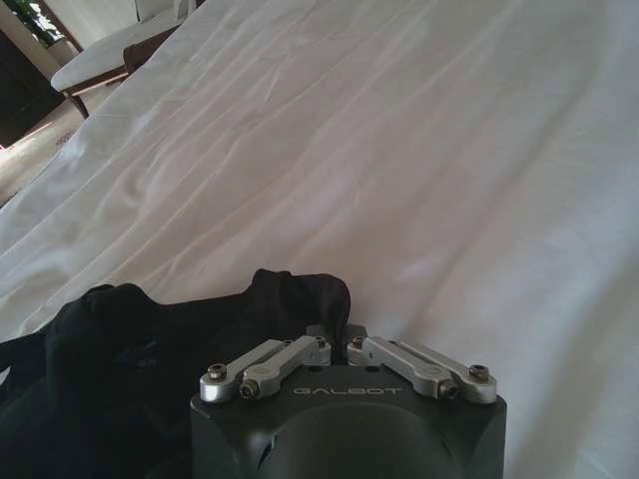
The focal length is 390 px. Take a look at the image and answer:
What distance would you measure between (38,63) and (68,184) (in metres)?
4.677

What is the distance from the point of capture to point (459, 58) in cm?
40.4

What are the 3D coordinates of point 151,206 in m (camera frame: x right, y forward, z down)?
(-0.200, 0.477, -0.045)

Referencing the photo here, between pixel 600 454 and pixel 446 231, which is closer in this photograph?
pixel 600 454

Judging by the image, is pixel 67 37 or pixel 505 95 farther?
pixel 67 37

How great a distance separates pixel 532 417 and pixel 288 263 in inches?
7.42

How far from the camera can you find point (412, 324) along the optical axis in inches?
9.33

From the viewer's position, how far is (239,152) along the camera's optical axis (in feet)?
1.501

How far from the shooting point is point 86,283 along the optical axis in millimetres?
418

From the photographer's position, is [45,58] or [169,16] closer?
[169,16]

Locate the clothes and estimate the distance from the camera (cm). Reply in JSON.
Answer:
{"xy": [301, 291], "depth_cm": 27.1}

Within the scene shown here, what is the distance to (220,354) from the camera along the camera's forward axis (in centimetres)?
26.9

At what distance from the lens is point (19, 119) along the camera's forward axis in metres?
3.910

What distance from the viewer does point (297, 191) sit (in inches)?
14.56

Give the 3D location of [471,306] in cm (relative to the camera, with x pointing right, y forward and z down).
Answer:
(9.2, 22.9, 3.8)

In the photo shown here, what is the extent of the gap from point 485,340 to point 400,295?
58 mm

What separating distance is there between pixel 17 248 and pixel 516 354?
1.952 ft

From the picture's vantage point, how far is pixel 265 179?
0.404 m
